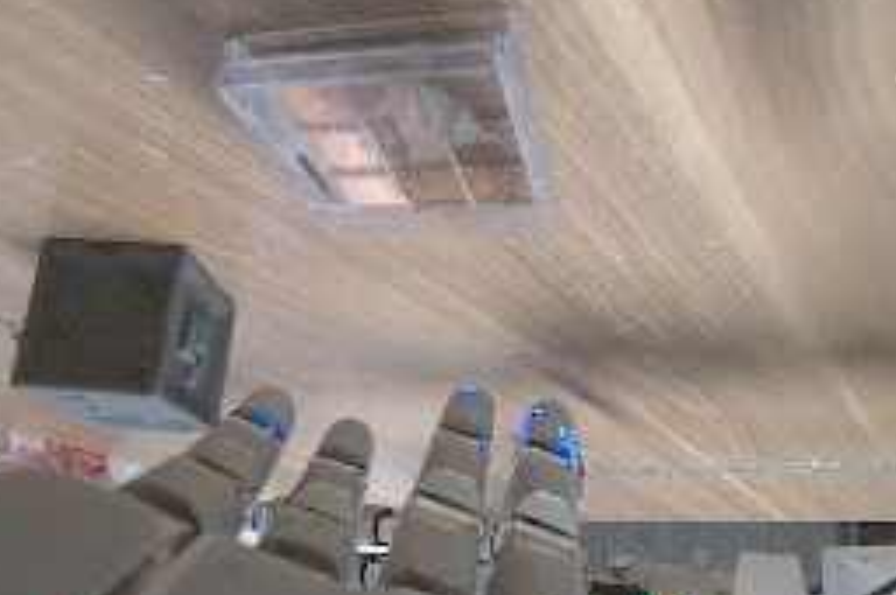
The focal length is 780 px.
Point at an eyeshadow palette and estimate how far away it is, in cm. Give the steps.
Location: (383, 113)
Edge pixels: (261, 140), (529, 118)
Apparent size = √((529 - 261)² + (140 - 118)²) = 269 px
Real size ≈ 6.9 cm
Depth = focal length × real size / apparent size = 780 × 6.9 / 269 = 20.0 cm
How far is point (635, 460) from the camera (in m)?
0.546
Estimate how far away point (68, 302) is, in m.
0.278
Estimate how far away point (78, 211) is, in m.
0.267
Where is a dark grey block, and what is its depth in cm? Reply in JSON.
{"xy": [131, 327], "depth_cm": 27.5}
